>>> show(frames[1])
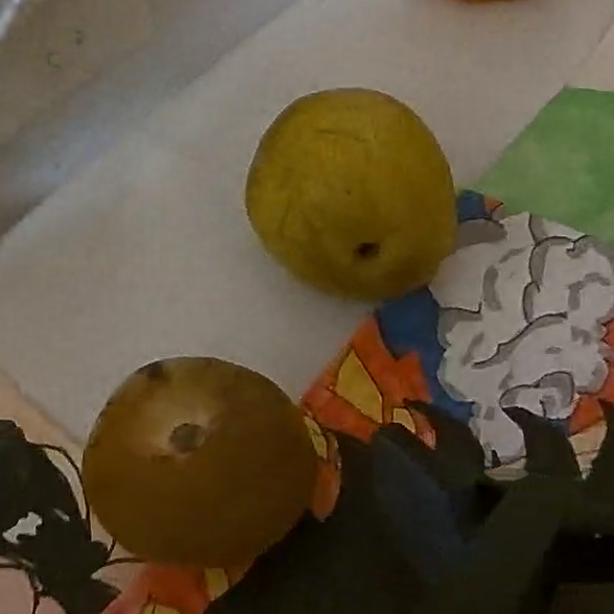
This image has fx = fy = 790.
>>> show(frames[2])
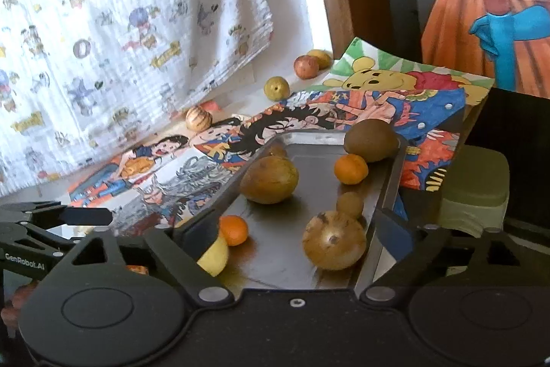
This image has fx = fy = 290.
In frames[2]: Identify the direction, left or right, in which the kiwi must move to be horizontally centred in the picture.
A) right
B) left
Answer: B) left
